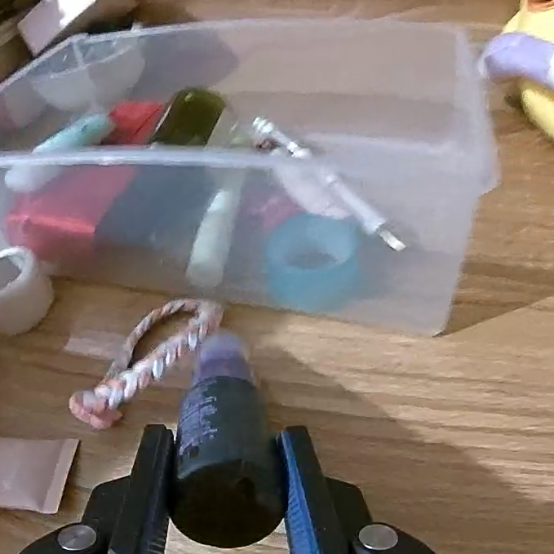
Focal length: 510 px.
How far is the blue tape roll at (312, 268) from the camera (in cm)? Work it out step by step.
True size ≈ 3.5 cm
Opposite edges: (265, 263), (358, 261)
Apparent size = √((358 - 265)² + (263 - 261)²) = 93 px
Depth = focal length × true size / apparent size = 510 × 3.5 / 93 = 19.2 cm
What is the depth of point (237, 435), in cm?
10.8
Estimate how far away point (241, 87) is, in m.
0.29
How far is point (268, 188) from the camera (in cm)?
15.7
